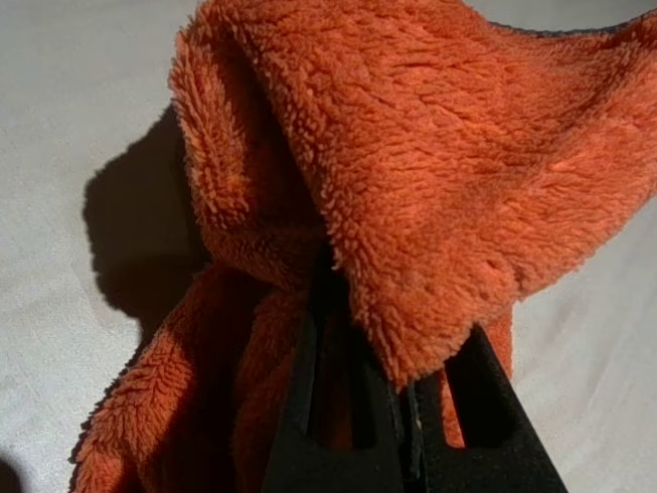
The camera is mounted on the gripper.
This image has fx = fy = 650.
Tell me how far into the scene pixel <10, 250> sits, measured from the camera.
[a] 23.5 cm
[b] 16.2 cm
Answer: b
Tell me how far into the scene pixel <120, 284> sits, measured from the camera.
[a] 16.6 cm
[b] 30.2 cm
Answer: a
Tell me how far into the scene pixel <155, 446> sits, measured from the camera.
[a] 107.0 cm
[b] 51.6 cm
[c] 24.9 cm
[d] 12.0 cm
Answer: d
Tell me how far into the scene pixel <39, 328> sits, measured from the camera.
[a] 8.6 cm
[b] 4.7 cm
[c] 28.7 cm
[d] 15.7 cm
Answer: d
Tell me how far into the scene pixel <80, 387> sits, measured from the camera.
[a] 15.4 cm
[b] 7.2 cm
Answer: a
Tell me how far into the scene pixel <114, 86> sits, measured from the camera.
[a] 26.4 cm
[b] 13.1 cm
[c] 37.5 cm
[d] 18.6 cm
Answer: d
